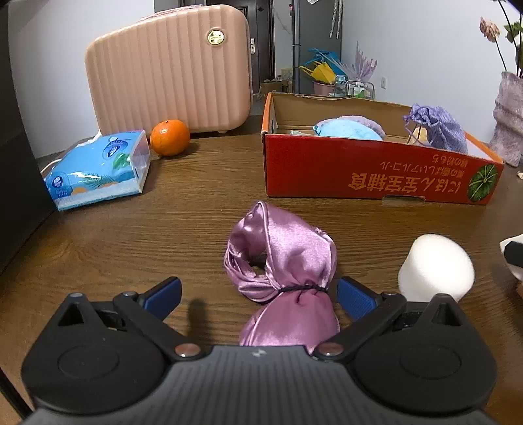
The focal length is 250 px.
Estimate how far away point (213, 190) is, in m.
0.274
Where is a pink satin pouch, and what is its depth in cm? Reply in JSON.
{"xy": [284, 271], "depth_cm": 13.1}
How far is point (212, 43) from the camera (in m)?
0.301
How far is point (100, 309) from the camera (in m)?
0.081
